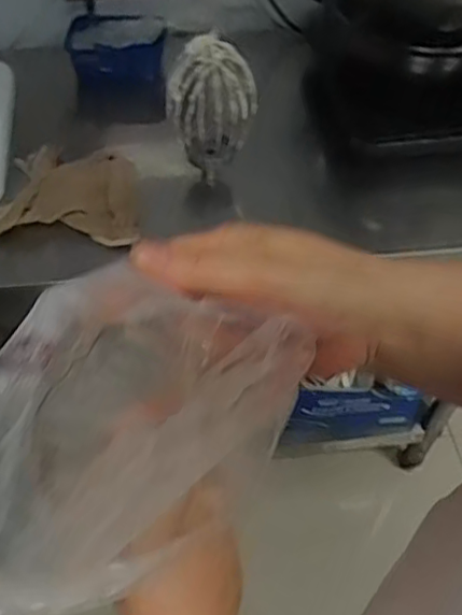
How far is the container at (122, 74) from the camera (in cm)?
118.6
